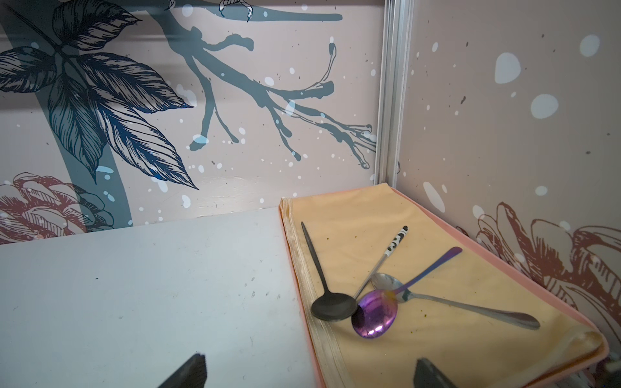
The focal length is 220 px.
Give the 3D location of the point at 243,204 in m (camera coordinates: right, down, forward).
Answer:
(-0.139, 0.022, 0.450)

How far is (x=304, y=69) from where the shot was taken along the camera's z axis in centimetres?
46.4

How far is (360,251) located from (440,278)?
0.10m

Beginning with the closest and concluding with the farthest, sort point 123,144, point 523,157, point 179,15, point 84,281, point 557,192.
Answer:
point 557,192
point 523,157
point 84,281
point 179,15
point 123,144

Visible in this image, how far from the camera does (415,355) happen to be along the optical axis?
195 mm

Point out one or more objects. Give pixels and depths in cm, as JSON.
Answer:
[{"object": "black spoon", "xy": [332, 306], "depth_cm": 22.8}, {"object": "purple spoon", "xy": [374, 315], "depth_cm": 22.3}, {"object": "silver spoon", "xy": [454, 304], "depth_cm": 23.2}]

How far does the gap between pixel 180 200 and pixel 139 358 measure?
1.096 feet

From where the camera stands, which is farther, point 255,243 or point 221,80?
point 221,80

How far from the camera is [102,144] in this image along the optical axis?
0.43m

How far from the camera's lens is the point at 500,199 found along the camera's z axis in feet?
0.97

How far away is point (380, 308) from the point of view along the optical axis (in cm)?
22.7

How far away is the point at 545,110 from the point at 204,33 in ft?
1.70

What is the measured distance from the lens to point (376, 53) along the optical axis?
482 mm

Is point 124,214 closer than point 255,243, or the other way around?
point 255,243

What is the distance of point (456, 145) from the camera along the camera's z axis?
35.2cm

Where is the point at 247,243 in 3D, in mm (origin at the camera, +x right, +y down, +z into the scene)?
(-102, 75, 349)

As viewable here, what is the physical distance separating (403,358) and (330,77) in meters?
0.48

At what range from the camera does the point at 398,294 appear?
243mm
